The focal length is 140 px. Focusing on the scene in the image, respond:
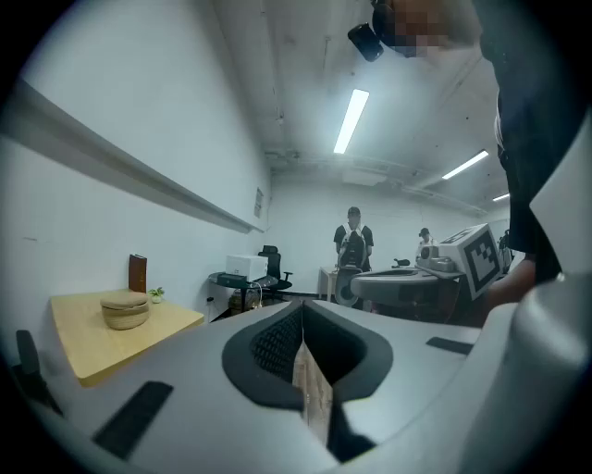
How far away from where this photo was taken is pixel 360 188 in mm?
3461

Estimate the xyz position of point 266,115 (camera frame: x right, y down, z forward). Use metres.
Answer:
(-0.495, -1.901, 1.787)

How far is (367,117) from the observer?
1.665m

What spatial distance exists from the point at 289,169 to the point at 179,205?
116.49 inches

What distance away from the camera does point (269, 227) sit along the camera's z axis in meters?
3.404

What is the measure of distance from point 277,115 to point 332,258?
3.041 meters

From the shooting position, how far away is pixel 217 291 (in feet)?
5.354

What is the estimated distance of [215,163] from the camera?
1192 mm

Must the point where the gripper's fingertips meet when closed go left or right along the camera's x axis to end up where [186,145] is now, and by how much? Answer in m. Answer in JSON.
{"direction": "left", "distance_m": 0.852}

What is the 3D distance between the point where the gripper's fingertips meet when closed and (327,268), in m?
3.136

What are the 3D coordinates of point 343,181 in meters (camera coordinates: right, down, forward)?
(1.172, -1.364, 3.367)

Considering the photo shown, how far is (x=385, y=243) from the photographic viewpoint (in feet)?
10.796

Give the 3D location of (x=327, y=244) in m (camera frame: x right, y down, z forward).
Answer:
(0.722, 0.242, 3.319)

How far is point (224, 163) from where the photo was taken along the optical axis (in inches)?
53.57

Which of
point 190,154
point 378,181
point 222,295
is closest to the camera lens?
point 190,154

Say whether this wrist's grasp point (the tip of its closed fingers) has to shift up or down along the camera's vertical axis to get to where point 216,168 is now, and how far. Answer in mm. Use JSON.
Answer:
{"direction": "up", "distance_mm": 732}

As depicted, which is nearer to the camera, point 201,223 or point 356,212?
point 201,223

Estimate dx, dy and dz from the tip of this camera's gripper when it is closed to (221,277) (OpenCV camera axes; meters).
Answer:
(-0.716, 0.340, 1.059)

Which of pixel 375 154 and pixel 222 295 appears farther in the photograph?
pixel 375 154

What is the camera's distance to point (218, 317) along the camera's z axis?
1.603m

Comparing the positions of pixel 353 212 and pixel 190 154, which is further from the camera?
pixel 353 212

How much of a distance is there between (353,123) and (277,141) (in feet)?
4.829

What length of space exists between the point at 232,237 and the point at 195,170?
4.065 feet

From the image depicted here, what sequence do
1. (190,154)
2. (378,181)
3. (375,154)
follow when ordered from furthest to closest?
(378,181), (375,154), (190,154)

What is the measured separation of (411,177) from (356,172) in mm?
1566

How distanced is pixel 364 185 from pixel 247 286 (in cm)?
368.8

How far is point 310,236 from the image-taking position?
335.4 centimetres
